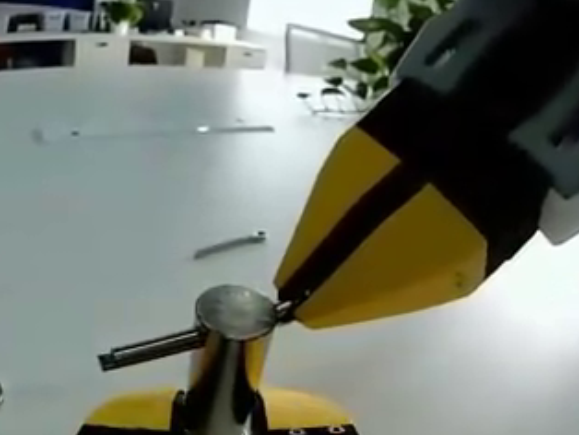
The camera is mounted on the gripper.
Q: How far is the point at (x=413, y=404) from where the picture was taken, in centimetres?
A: Approx. 15.3 cm.
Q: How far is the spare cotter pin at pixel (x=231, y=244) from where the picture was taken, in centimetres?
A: Approx. 23.6 cm.
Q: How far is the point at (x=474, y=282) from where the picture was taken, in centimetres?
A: Approx. 8.4 cm.
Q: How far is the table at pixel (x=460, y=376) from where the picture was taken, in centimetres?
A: Approx. 17.3 cm.
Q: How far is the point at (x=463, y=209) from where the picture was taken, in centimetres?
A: Approx. 8.3 cm.
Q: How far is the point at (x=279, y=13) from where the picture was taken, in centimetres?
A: Approx. 363.0 cm.
